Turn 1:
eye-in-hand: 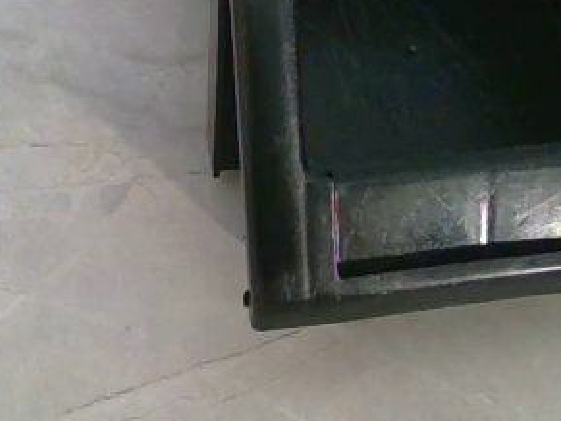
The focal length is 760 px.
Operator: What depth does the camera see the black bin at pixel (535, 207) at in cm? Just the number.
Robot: 14.0
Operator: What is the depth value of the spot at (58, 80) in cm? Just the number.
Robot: 19.9
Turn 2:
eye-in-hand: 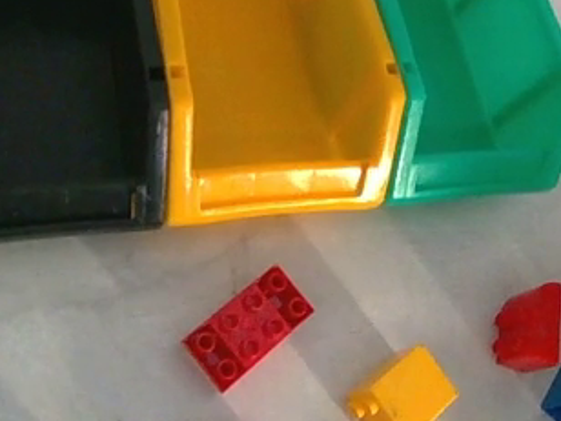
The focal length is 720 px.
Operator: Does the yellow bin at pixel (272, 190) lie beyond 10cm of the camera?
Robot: yes
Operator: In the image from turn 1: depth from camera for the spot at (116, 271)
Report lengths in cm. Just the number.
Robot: 16.8
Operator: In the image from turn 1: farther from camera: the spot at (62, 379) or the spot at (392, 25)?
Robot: spot at (392, 25)
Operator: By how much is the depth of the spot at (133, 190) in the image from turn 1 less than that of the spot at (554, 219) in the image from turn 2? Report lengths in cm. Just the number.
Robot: 28.6
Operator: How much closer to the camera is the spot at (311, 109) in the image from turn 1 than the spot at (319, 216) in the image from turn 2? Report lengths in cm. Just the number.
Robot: 21.6
